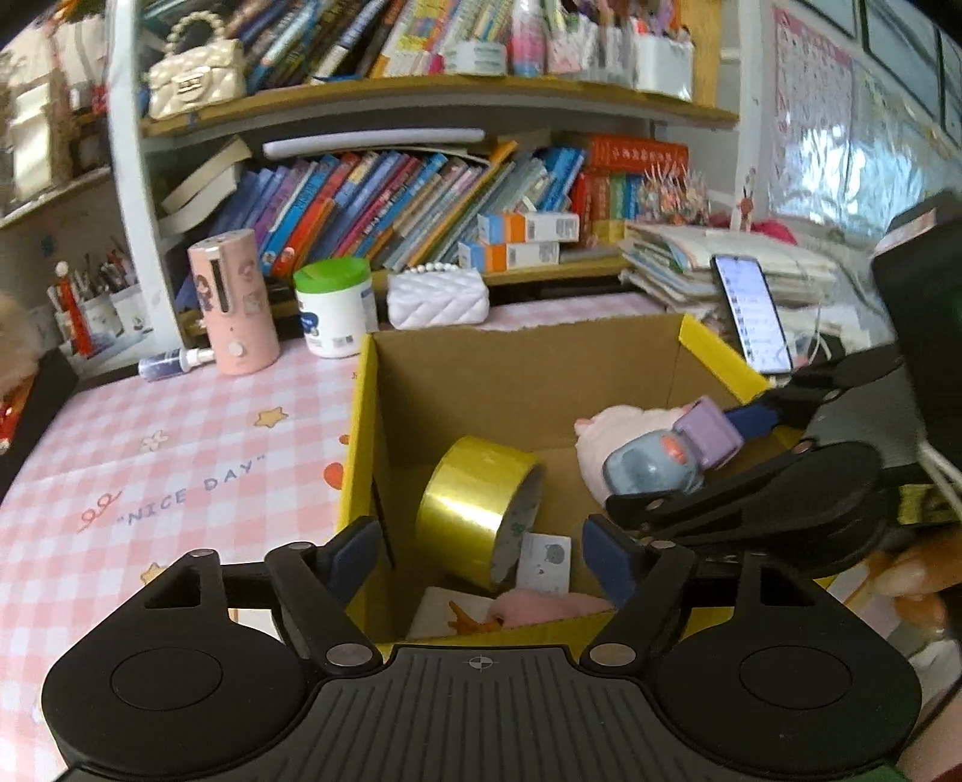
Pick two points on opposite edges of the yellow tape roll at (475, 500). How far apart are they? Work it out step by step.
Real size ≈ 7.5 cm
Edges: (453, 576), (501, 445)
Apparent size = √((501 − 453)² + (576 − 445)²) = 140 px
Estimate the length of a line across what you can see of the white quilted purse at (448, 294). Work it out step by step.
Real size ≈ 12.3 cm
Edges: (387, 299), (488, 291)
Apparent size = √((488 − 387)² + (299 − 291)²) = 101 px
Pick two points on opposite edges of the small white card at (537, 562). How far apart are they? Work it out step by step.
Real size ≈ 3.1 cm
Edges: (519, 560), (571, 566)
Apparent size = √((571 − 519)² + (566 − 560)²) = 52 px
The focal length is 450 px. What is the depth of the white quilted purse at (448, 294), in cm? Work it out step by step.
Depth = focal length × real size / apparent size = 450 × 12.3 / 101 = 54.8 cm
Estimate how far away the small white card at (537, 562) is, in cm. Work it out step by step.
Depth = focal length × real size / apparent size = 450 × 3.1 / 52 = 26.8 cm
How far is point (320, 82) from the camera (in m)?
0.451
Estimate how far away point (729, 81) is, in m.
0.540
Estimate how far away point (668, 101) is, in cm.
52.7
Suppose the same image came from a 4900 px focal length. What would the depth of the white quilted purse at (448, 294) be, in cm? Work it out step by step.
Depth = focal length × real size / apparent size = 4900 × 12.3 / 101 = 596.7 cm
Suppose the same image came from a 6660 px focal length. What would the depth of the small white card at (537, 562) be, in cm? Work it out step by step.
Depth = focal length × real size / apparent size = 6660 × 3.1 / 52 = 397.0 cm
